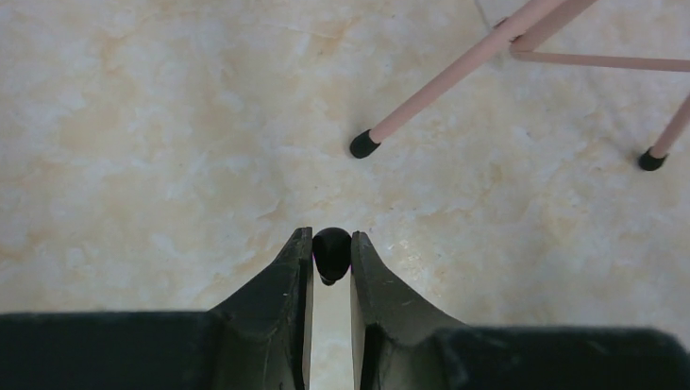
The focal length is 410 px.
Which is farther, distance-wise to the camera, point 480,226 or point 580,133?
point 580,133

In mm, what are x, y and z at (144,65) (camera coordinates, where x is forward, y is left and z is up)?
(349, 176, 114)

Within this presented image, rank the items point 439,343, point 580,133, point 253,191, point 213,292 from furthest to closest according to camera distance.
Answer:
1. point 580,133
2. point 253,191
3. point 213,292
4. point 439,343

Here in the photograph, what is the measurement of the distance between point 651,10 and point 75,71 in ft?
2.015

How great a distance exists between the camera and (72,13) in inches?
13.54

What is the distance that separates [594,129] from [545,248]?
143 mm

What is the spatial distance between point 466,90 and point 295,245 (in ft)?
1.107

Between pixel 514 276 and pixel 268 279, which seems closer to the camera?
pixel 268 279

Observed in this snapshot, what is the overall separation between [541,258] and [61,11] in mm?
489

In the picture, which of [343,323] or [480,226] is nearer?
[343,323]

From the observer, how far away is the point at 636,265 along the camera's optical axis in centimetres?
41.3

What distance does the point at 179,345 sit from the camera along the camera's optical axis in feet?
0.106

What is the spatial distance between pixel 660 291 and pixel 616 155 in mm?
141

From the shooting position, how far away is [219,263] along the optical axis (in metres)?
0.333

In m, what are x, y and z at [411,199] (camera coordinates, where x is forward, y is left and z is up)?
(0.377, -0.060, -0.004)

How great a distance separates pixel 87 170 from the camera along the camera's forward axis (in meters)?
0.324

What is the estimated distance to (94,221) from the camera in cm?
31.9

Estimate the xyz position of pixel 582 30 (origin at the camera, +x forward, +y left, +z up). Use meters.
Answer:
(0.454, -0.263, 0.182)

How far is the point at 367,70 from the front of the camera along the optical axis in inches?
15.42

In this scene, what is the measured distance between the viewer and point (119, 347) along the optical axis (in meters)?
0.032

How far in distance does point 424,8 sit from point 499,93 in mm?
115

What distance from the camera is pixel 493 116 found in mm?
411

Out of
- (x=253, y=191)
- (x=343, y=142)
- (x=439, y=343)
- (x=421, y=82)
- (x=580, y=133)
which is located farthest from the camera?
(x=580, y=133)
